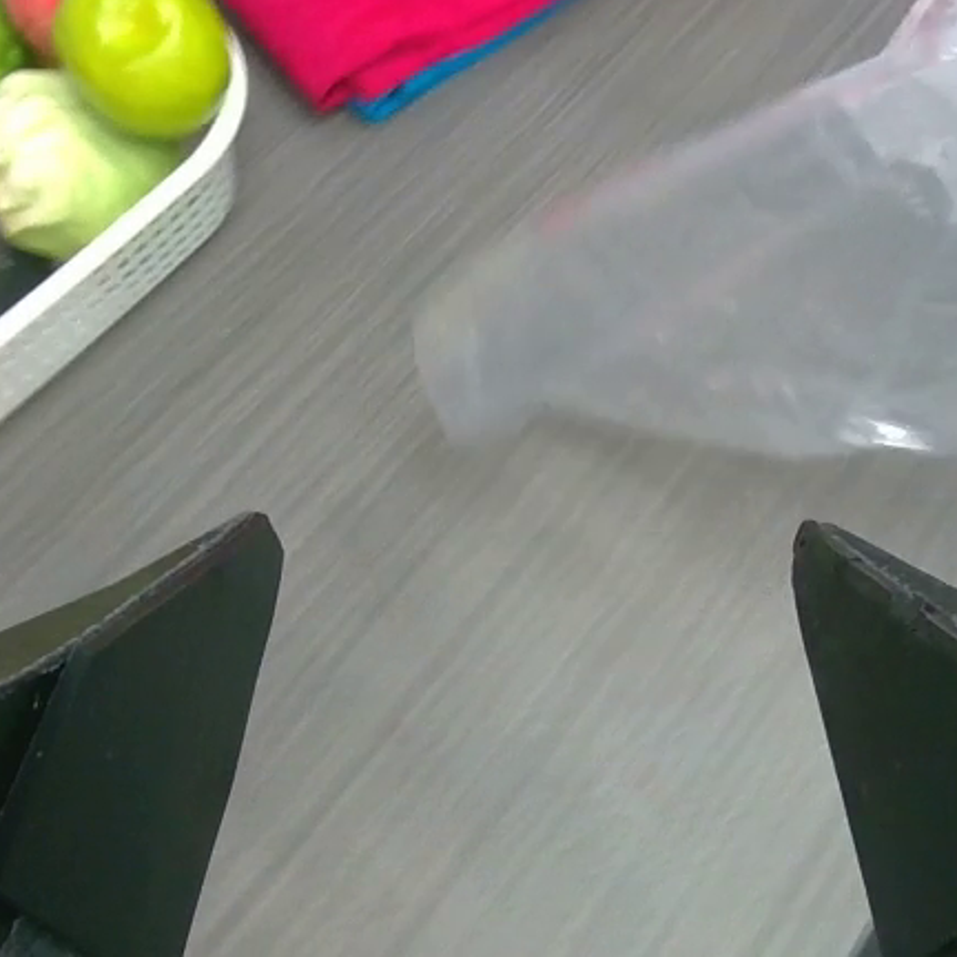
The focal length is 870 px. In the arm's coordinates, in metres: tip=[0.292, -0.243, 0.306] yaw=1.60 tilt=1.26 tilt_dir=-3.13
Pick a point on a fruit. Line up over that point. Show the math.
Fruit: pixel (140, 27)
Spot straight below the gripper: (512, 692)
Error right in the picture ~ -0.165 m
Error up in the picture ~ 0.259 m
Picture right, in the arm's axes = (cos(yaw), sin(yaw)) = (cos(1.60), sin(1.60)) = (-0.029, 1.000)
Picture up, in the arm's axes = (-sin(yaw), cos(yaw)) = (-1.000, -0.029)
Move = error right * picture right + error up * picture up = -0.165 * (-0.029, 1.000) + 0.259 * (-1.000, -0.029) = (-0.254, -0.173) m
Goal = tip + move = (0.292, -0.243) + (-0.254, -0.173) = (0.038, -0.416) m
Distance to move = sqrt((-0.254)**2 + (-0.173)**2) = 0.307 m
Lined up before moving (within 0.02 m)? 0.307 >= 0.02, so no
